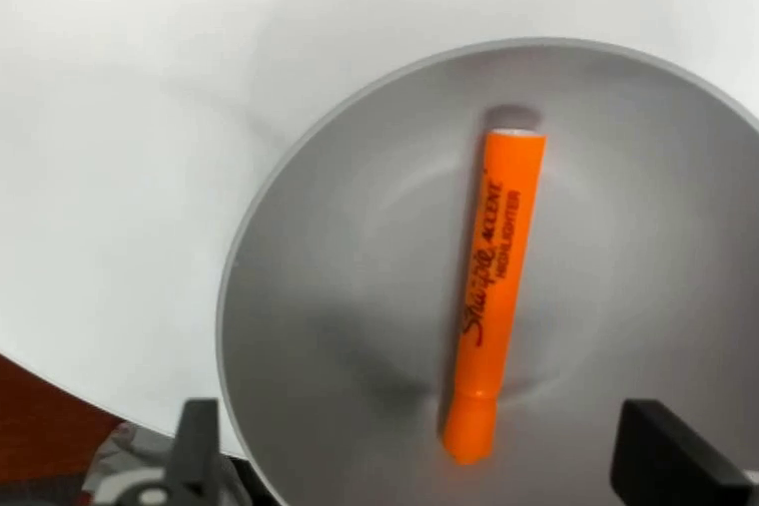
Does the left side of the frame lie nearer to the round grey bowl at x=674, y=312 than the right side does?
No.
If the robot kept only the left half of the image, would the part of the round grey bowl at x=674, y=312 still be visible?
No.
